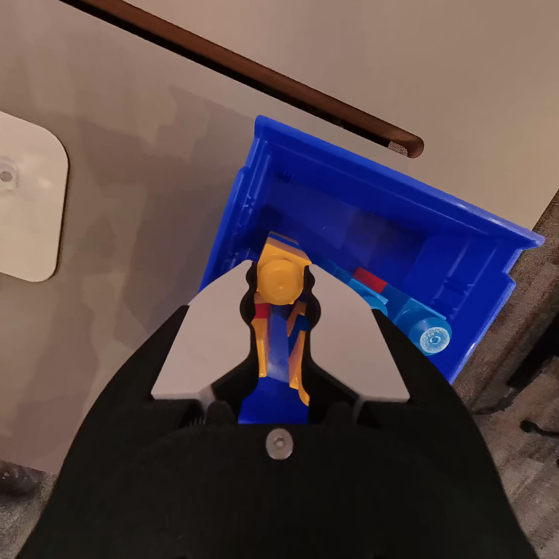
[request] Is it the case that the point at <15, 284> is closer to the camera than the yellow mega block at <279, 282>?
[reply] No
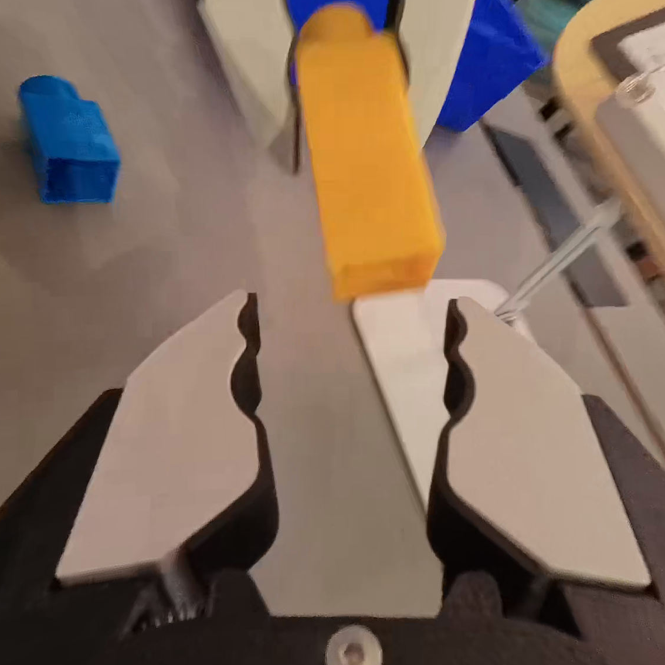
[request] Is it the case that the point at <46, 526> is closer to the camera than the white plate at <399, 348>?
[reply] Yes
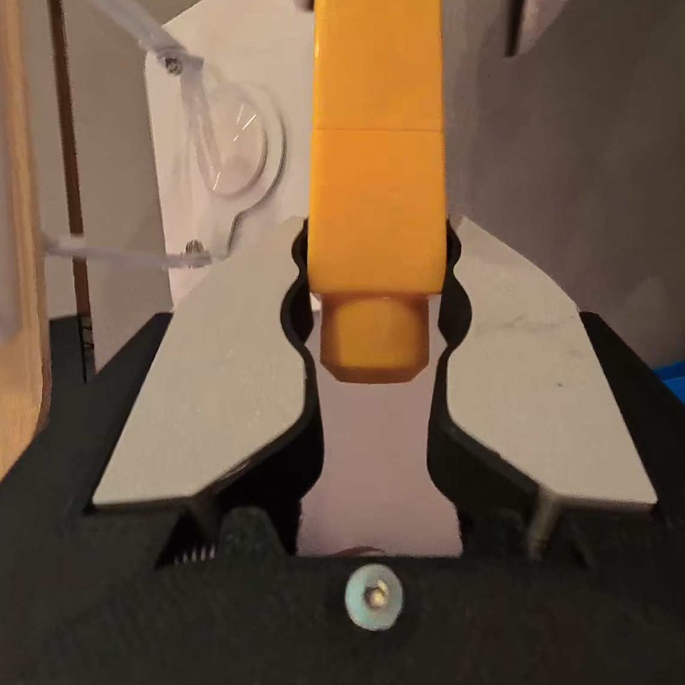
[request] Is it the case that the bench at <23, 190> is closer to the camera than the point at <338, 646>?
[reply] No
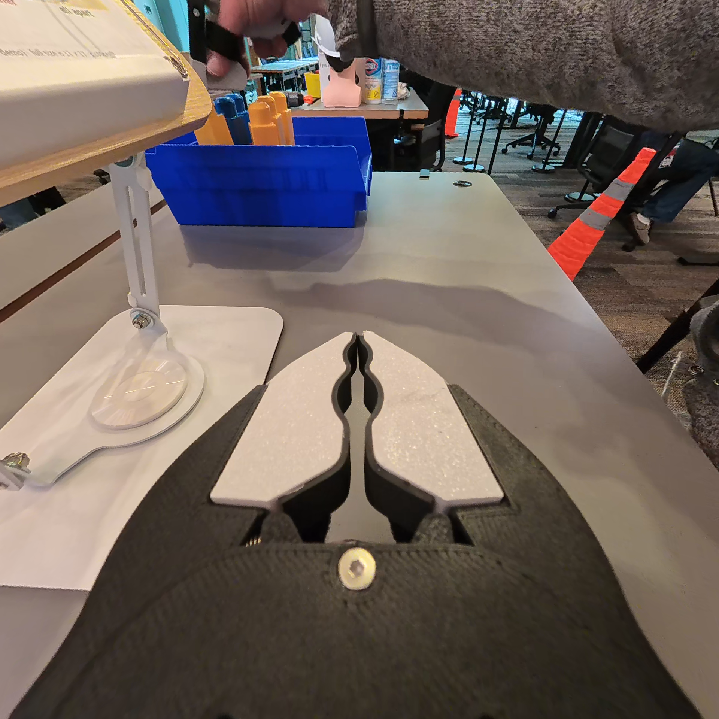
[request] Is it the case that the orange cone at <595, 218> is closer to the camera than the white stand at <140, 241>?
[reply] No
